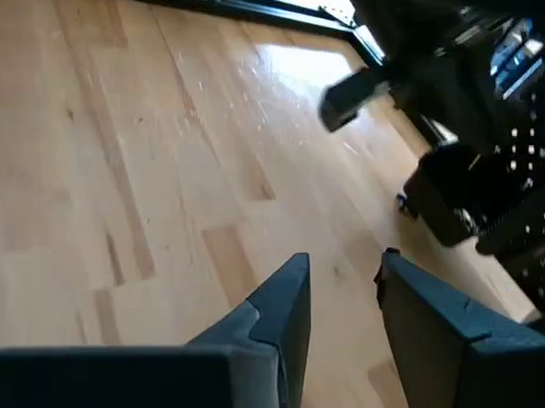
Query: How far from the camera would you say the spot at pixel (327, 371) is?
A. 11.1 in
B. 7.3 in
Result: A. 11.1 in
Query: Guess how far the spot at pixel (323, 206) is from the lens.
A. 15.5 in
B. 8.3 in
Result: A. 15.5 in
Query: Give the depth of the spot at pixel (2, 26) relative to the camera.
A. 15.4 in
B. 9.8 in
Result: A. 15.4 in
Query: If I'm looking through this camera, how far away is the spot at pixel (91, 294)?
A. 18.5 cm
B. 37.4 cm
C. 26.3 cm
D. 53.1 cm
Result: C. 26.3 cm
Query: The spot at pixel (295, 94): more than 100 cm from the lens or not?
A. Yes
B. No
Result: B. No
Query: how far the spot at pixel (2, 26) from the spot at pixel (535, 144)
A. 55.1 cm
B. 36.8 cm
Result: A. 55.1 cm
